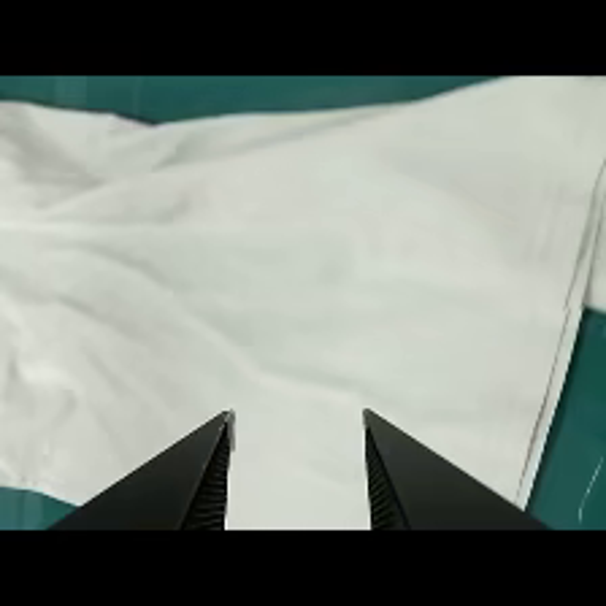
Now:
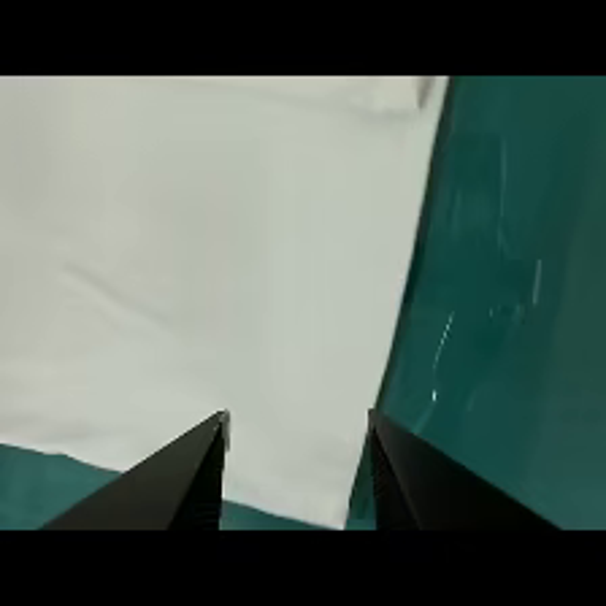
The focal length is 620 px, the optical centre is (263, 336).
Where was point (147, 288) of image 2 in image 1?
[291, 504]
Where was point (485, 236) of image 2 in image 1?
out of view
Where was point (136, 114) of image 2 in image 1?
[297, 364]
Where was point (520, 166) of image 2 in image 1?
out of view
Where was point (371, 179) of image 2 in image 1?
[496, 444]
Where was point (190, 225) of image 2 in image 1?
[333, 459]
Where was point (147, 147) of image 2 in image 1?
[303, 390]
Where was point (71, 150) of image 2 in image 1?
[242, 384]
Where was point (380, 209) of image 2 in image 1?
[502, 471]
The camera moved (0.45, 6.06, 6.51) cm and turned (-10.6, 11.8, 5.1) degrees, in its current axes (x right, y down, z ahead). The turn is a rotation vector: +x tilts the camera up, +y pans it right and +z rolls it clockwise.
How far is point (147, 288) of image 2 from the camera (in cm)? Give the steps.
Same point in image 1: (291, 504)
Lens distortion: small
Corrected for the turn = (291, 504) rotated by (10.6, -11.8, -5.1) degrees = (173, 389)
Disparity in y = 389 - 288 = 101 px
Pixels from centre = 389 - 336 = 53 px
Depth = (focal length × move down - pixels from centre × move ahead) / disparity = (620 × 6.06 - 53 × 6.51) / 101 = (3757.2 - 345.03) / 101 = 3412.17 / 101 = 33.8 cm
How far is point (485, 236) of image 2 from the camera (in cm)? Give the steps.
Same point in image 1: out of view, so can't triangulate
Estimated depth ≈ 28.9 cm
